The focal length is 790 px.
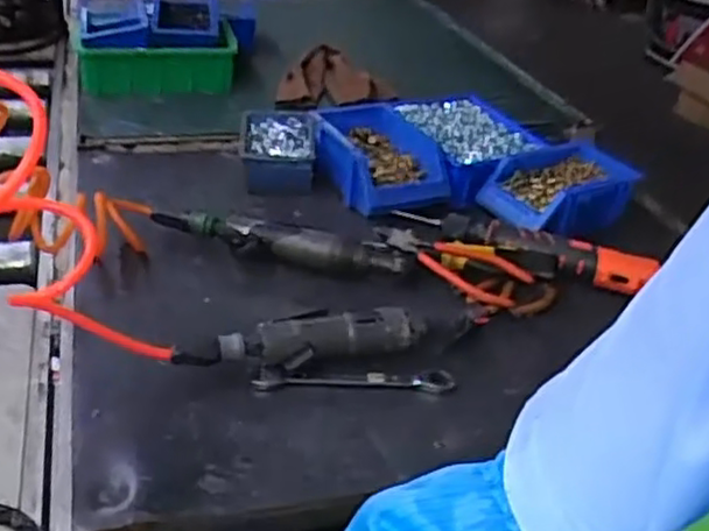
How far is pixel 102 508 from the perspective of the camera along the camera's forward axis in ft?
1.789

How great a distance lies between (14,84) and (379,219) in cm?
50.3

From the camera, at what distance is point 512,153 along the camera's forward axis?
984 mm

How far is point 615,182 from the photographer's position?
0.899m

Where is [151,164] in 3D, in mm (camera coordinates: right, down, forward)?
(-267, -133, 1013)

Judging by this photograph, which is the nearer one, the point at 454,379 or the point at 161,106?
the point at 454,379

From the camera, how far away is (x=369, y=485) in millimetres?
599

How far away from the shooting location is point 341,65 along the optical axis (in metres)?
1.274

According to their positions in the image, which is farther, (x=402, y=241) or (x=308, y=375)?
(x=402, y=241)

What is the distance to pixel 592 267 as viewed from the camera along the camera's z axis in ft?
2.772

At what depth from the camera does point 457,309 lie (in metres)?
0.784

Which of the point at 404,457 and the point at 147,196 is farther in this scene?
the point at 147,196

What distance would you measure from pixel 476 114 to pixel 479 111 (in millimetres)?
11

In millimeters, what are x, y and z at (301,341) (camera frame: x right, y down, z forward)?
(-46, 66, 685)

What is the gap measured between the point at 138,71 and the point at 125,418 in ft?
2.344

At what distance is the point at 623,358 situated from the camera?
0.288 m

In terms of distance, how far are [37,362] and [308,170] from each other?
16.22 inches

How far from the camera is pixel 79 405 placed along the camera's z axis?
2.038 feet

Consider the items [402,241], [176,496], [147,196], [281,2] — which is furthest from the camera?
[281,2]

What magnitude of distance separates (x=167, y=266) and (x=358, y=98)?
0.485m

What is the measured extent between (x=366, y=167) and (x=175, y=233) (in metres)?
0.241

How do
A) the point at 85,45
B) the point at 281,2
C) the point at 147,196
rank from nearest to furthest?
the point at 147,196 < the point at 85,45 < the point at 281,2

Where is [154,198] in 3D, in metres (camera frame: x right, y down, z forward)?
(-0.246, -0.083, 0.950)
